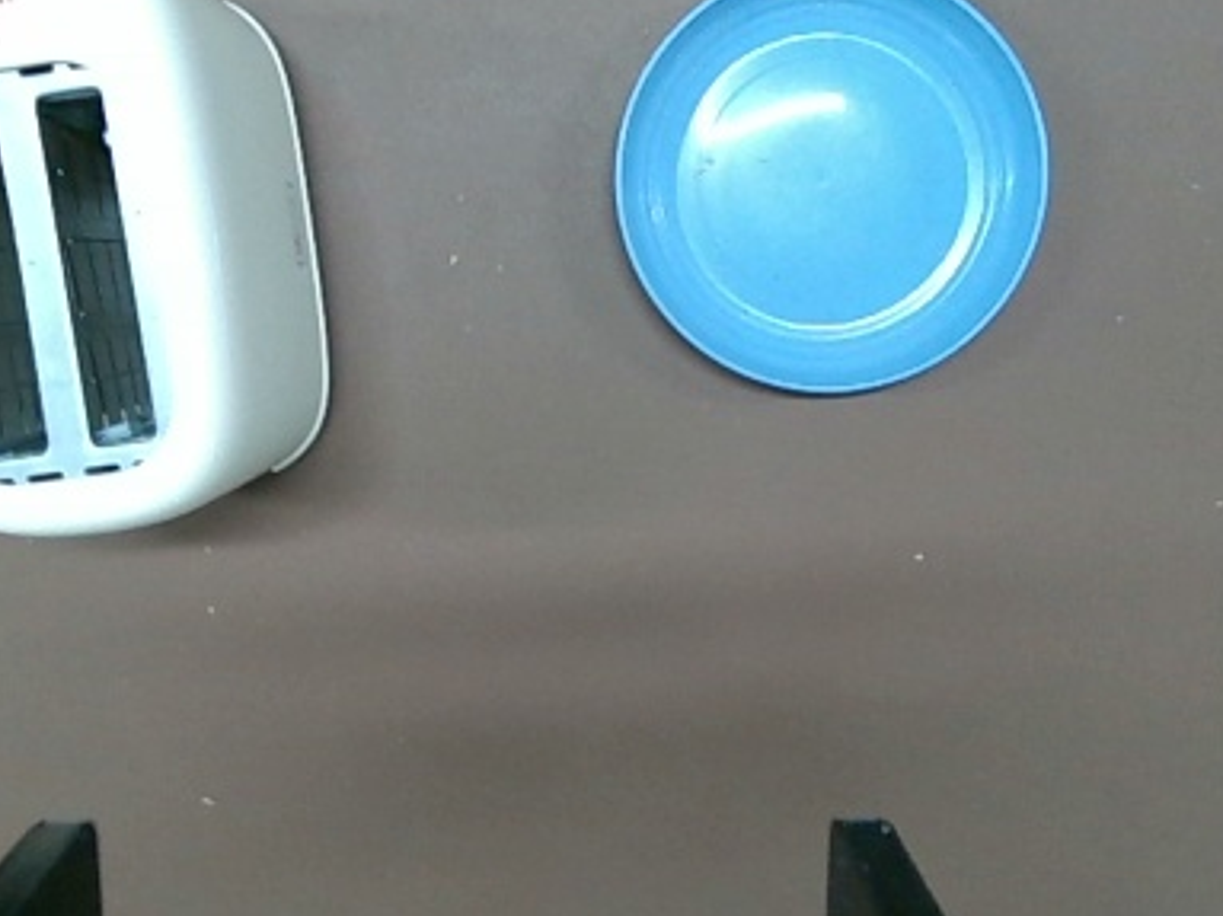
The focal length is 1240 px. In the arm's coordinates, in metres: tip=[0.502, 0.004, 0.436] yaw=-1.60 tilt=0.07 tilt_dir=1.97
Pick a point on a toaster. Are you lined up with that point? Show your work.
Toaster: pixel (100, 352)
Spot straight below the gripper: (580, 403)
Gap right in the image ~ -0.173 m
Gap up in the image ~ 0.042 m
Image right, in the arm's axes = (cos(yaw), sin(yaw)) = (cos(-1.60), sin(-1.60)) = (-0.029, -1.000)
Image up, in the arm's axes = (-sin(yaw), cos(yaw)) = (1.000, -0.029)
Move = gap right * image right + gap up * image up = -0.173 * (-0.029, -1.000) + 0.042 * (1.000, -0.029) = (0.047, 0.172) m
New position = tip + move = (0.502, 0.004) + (0.047, 0.172) = (0.549, 0.176) m
Distance to move = sqrt(0.047**2 + 0.172**2) = 0.178 m
Lined up (within 0.02 m)? 0.178 >= 0.02, so no
